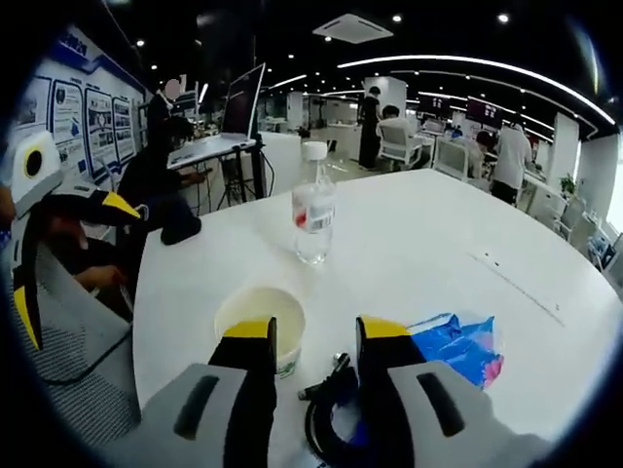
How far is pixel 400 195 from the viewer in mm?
576

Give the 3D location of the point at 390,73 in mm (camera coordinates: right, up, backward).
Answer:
(2098, 4383, -4240)

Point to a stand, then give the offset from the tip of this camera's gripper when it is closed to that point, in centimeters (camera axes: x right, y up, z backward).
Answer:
(259,174), offset (-23.9, 28.4, -66.2)

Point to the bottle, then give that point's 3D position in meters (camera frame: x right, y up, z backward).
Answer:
[313,210], at (-0.002, 0.026, -0.263)

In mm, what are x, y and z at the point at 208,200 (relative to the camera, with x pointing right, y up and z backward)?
(-863, 244, -1495)

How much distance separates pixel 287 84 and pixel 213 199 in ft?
16.55

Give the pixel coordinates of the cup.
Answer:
(258, 320)

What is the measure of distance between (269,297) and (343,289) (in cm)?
14.2

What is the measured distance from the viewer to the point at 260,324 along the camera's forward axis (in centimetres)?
9.8

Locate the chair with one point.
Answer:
(58, 361)

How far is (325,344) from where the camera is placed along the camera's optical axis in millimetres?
201

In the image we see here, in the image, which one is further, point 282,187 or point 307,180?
point 282,187

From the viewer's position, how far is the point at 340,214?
18.11 inches

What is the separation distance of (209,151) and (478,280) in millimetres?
697

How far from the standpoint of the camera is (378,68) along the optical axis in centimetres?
419.4

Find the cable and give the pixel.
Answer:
(331, 382)

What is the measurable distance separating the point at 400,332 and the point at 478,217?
59.6cm

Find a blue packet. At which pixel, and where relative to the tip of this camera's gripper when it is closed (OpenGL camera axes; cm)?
(458, 351), offset (10.2, -4.1, 1.4)

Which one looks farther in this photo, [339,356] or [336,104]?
[336,104]

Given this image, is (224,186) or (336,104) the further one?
(336,104)

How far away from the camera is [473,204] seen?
1.848 feet

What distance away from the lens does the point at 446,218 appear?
1.506 ft

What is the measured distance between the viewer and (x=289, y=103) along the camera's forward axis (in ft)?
16.14
